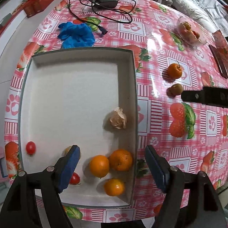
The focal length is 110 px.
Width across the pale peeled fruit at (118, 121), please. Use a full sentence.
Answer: The pale peeled fruit at (118, 121) is roughly 1.0 inches across.
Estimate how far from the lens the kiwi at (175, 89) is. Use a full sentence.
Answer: The kiwi at (175, 89) is at a depth of 7.4 inches.
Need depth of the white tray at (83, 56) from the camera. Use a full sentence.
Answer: From the lens, the white tray at (83, 56) is about 7.3 inches away.
